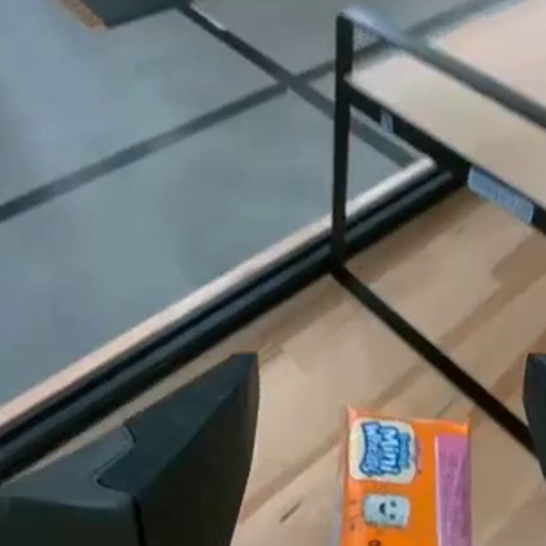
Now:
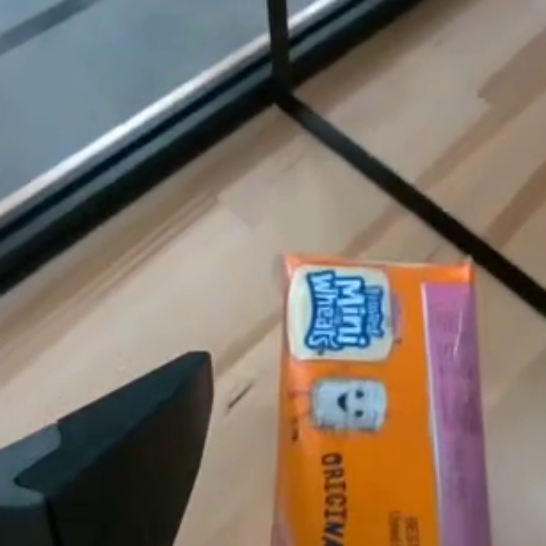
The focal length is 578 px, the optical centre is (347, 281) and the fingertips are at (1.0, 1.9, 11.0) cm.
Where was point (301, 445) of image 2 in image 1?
[356, 533]
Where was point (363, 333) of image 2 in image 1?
[396, 465]
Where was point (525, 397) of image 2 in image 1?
[520, 533]
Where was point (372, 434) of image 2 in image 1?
[400, 530]
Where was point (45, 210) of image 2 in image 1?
[158, 347]
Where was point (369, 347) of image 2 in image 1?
[400, 474]
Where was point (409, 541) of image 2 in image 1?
out of view
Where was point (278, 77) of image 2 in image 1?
[335, 254]
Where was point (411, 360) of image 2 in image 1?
[427, 484]
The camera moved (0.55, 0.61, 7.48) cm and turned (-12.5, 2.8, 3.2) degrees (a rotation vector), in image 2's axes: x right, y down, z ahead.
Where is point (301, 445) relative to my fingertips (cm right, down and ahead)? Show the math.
Match in image 1: (356, 533)
Lens distortion: small
Without the rotation = (356, 533) rotated by (12.5, -2.8, -3.2) degrees = (338, 394)
Shift in y = 394 - 445 = -51 px
Pixels from centre = 394 - 281 = 113 px
Depth = (focal length × move down - pixels from centre × move ahead) / shift = (578 × 0.61 - 113 × 7.48) / (-51) = (352.58 - 845.24) / (-51) = -492.66 / (-51) = 9.7 cm
Right of the camera = (x - centre x) × depth / focal length = (301 - 347) × 9.7 / 578 = -0.8 cm
Down from the camera = (y - centre y) × depth / focal length = (445 - 281) × 9.7 / 578 = 2.8 cm
From the fingertips = (right, down, depth) - fingertips = (-0.8, 2.8, 9.7) - (1.0, 1.9, 11.0) = (-1.8, 0.9, -1.3) cm
Between the fingers? yes
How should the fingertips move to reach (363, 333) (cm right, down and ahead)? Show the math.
Match in image 1: (396, 465)
Lens distortion: small, but the parallax is too slight for a reliable depth
Depth ≈ 11.3 cm
Right of the camera = (x - centre x) × depth / focal length = (363 - 347) × 11.3 / 578 = 0.3 cm
Down from the camera = (y - centre y) × depth / focal length = (333 - 281) × 11.3 / 578 = 1.0 cm
From the fingertips = (right, down, depth) - fingertips = (0.3, 1.0, 11.3) - (1.0, 1.9, 11.0) = (-0.7, -0.9, 0.3) cm
Between the fingers? maybe
